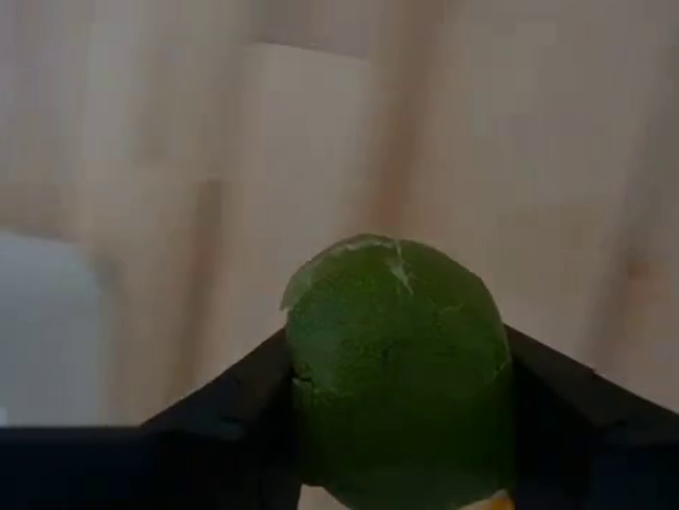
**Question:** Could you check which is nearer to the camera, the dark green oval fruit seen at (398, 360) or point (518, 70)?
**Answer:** dark green oval fruit seen at (398, 360)

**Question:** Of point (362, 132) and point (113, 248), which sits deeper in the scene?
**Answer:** point (113, 248)

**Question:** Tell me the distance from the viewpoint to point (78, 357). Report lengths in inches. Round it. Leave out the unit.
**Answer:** 8

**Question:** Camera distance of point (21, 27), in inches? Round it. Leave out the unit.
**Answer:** 7

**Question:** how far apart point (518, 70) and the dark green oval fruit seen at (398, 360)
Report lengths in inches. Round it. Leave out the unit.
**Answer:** 4

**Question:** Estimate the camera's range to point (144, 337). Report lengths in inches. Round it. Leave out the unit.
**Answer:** 8

